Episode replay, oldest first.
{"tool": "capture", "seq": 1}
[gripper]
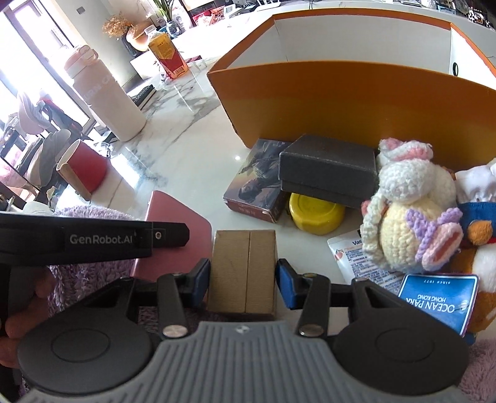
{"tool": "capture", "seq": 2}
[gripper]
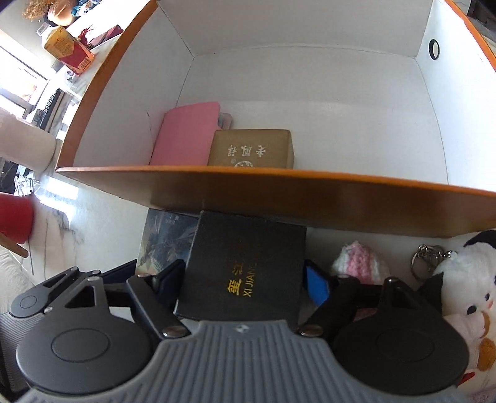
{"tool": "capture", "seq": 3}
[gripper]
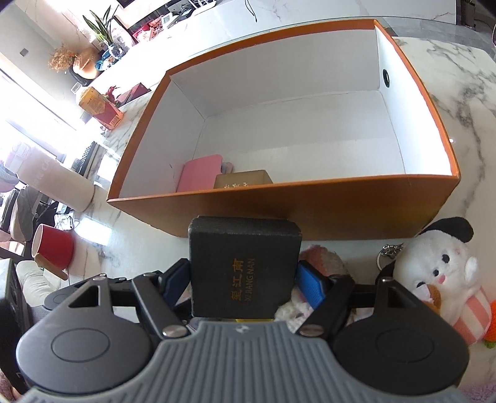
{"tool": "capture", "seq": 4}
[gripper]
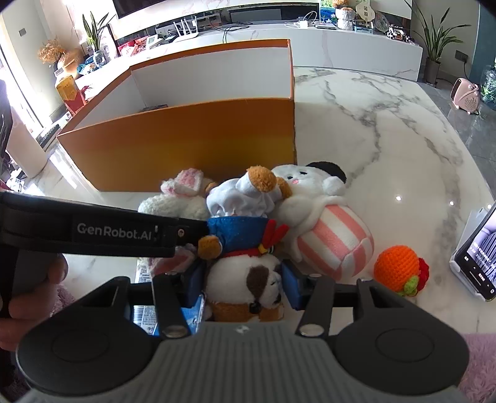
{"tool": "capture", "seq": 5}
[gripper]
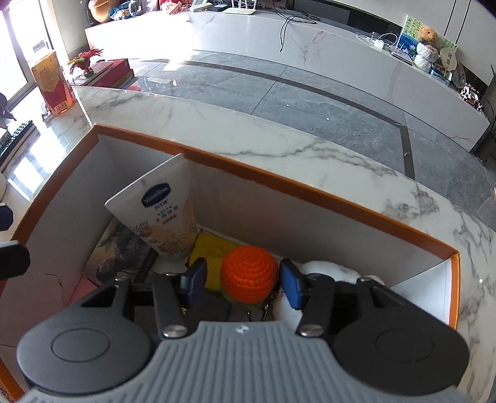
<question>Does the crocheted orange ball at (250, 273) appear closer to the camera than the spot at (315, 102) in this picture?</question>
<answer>yes</answer>
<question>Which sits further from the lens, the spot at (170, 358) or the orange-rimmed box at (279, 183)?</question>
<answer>the orange-rimmed box at (279, 183)</answer>
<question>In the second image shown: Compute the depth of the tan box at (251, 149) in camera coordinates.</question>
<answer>15.7 centimeters</answer>
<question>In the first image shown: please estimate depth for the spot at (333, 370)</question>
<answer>4.1 centimeters</answer>
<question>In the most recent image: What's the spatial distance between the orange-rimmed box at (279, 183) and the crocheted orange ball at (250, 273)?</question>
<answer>6.1 centimeters</answer>
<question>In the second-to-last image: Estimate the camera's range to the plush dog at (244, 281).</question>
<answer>12.0 centimeters</answer>
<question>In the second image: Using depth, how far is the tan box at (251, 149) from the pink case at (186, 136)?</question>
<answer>8.1 centimeters</answer>
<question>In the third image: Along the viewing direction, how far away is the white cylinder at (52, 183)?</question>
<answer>36.6 centimeters</answer>
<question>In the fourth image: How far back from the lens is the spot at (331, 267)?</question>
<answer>15.0 centimeters</answer>
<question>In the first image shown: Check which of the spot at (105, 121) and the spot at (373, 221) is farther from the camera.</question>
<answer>the spot at (105, 121)</answer>
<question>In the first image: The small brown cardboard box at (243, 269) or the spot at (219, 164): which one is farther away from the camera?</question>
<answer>the spot at (219, 164)</answer>
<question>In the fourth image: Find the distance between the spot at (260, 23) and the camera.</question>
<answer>138.1 centimeters</answer>
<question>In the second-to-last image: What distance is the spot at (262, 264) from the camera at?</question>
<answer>12.5 centimeters</answer>
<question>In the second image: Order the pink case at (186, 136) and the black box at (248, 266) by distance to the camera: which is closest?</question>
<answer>the black box</answer>
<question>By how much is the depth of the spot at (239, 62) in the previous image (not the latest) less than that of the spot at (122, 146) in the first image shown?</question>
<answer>14.7 centimeters</answer>
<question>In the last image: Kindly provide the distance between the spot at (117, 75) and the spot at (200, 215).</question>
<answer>82.8 centimeters</answer>
